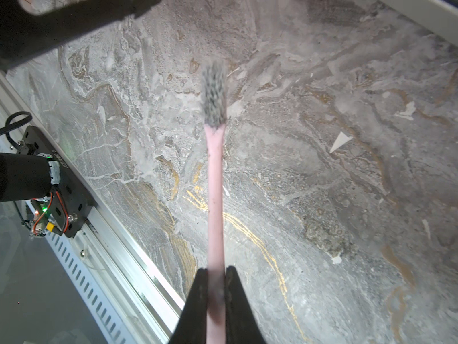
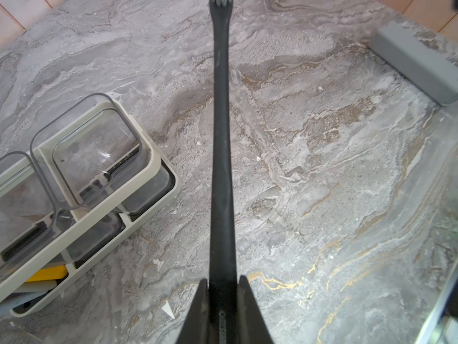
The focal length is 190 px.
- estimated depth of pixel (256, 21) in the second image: 32.8 centimetres
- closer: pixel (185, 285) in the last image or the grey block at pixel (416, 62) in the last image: pixel (185, 285) in the last image
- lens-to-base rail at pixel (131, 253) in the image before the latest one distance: 24.8 centimetres
